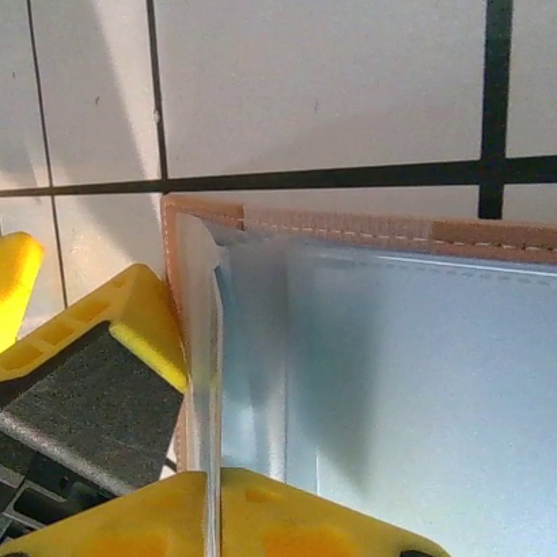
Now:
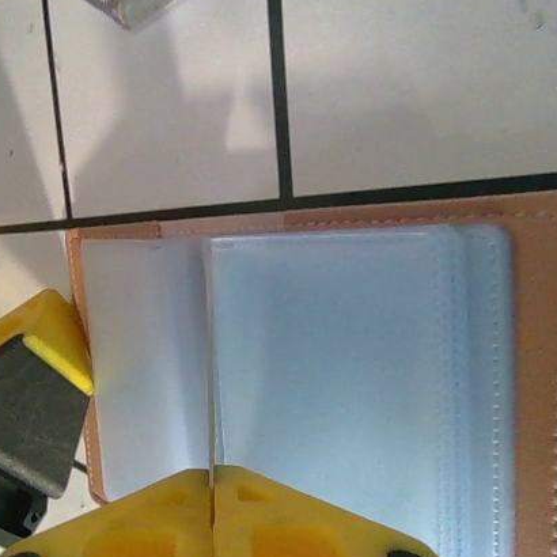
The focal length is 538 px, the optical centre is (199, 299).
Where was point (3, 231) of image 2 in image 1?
[86, 191]
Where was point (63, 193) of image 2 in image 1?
[157, 148]
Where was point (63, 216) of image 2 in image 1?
[156, 176]
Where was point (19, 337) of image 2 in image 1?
[105, 325]
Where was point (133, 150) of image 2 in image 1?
[251, 93]
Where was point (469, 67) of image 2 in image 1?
out of view
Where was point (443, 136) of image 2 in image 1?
out of view
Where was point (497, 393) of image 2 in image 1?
out of view
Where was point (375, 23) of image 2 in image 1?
out of view
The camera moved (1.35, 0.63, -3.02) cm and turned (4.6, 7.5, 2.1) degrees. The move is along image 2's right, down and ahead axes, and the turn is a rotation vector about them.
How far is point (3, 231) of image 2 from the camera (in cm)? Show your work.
In image 1: (86, 191)
Lens distortion: small
Without the rotation = (86, 191) rotated by (-4.6, -7.5, -2.1) degrees = (9, 238)
Shift in y = 238 - 231 = 7 px, too small to triangulate
Depth by eye ≈ 24.2 cm
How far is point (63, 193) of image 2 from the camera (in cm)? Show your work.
In image 1: (157, 148)
Lens distortion: small
Without the rotation = (157, 148) rotated by (-4.6, -7.5, -2.1) degrees = (82, 194)
Shift in x = 82 - 63 = 19 px
Pixels from centre = 82 - 199 = -117 px
Depth = (focal length * move right - pixels from centre * move ahead) / shift = (538 * 1.35 - (-117) * (-3.02)) / 19 = (726.3 - 353.34) / 19 = 372.96 / 19 = 19.6 cm
